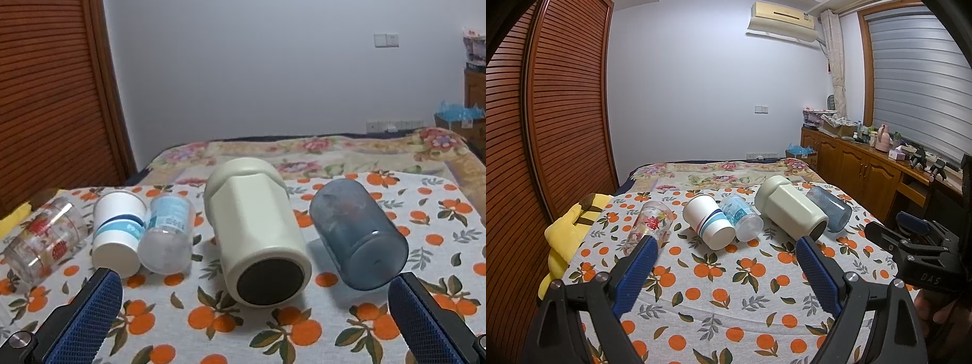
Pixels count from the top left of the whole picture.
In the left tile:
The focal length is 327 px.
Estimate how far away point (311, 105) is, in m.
2.210
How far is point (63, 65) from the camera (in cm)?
104.7
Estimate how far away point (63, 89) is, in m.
1.055
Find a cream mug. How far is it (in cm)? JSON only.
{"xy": [259, 230], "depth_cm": 24.9}
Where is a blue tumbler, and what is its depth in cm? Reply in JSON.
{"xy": [357, 233], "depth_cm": 25.4}
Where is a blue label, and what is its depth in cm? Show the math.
Position in the image: (169, 213)
Edge pixels: (151, 211), (189, 216)
Apparent span = √((189 − 151)² + (216 − 211)²) = 38 px
Physical span ≈ 4.1 cm
Depth = focal length × physical span / apparent span = 327 × 4.1 / 38 = 35.3 cm
